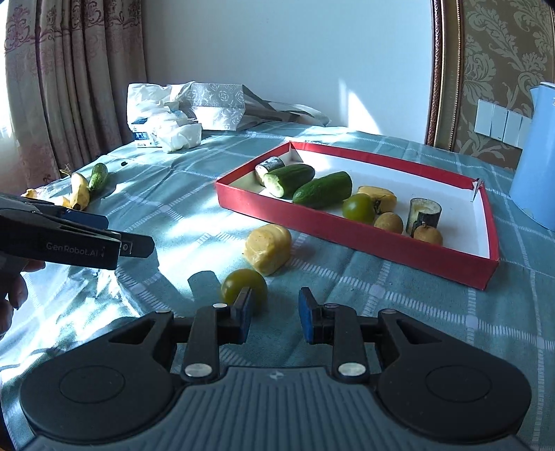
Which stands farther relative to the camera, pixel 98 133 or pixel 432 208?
pixel 98 133

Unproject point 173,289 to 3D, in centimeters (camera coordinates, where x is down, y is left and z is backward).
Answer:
(5.6, 9.1, -21.2)

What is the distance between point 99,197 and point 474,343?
21.34 inches

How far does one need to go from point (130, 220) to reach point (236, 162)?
0.699ft

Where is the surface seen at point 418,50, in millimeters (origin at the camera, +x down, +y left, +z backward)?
(-469, -377, -507)

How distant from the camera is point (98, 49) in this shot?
0.706 meters

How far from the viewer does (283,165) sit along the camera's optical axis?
35.0 centimetres

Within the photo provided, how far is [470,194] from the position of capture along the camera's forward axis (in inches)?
11.79

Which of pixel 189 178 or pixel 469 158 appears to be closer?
pixel 189 178

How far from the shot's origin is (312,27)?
63.1cm

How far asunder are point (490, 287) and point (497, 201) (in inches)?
8.84

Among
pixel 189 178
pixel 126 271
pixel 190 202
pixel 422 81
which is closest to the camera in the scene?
pixel 126 271

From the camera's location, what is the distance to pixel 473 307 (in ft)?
0.564

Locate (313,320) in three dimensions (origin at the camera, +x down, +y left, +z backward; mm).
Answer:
(36, -14, -95)

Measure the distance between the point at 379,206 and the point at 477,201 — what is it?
158 mm

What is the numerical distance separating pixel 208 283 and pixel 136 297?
0.068 meters

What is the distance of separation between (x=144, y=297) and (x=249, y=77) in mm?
874

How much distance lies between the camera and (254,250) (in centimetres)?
22.6

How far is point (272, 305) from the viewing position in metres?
0.197

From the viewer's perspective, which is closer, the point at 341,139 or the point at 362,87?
the point at 341,139

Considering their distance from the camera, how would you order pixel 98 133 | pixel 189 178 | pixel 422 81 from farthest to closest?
1. pixel 98 133
2. pixel 422 81
3. pixel 189 178

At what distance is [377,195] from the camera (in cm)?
27.7

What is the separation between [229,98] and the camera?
0.576 m
